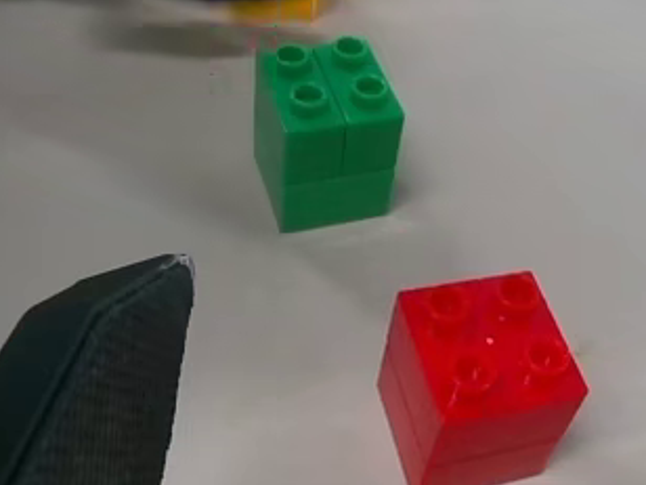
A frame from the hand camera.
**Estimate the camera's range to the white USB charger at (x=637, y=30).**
white USB charger not visible

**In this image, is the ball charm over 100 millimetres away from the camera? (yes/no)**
no ball charm visible

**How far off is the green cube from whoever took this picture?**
201 millimetres

